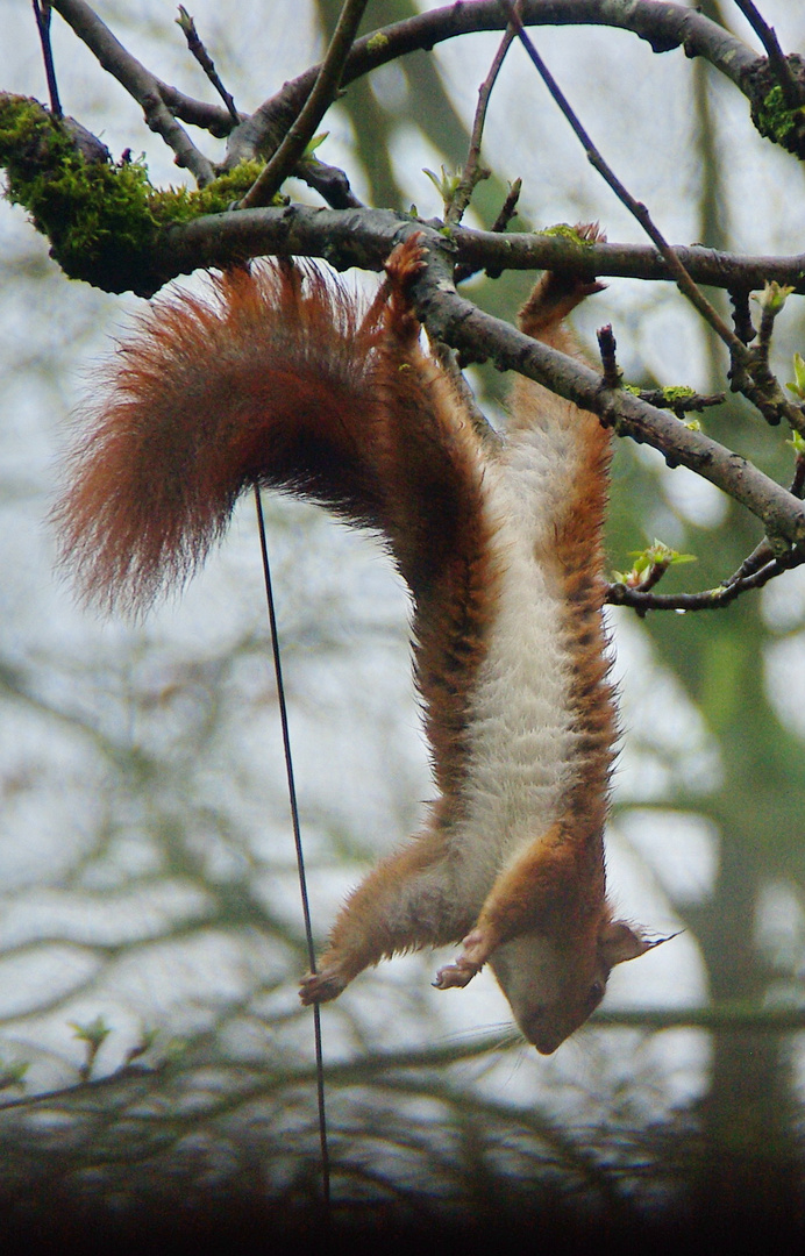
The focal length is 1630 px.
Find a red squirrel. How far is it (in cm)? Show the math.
Position in the image: (457, 568)
Endpoints: (225, 272), (602, 994)
Apparent size = √((602 - 225)² + (994 - 272)²) = 815 px
Actual size ≈ 28.7 cm
Depth = focal length × actual size / apparent size = 1630 × 28.7 / 815 = 57.4 cm
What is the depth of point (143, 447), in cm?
55.1
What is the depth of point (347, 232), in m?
0.513
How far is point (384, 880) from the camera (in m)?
0.599
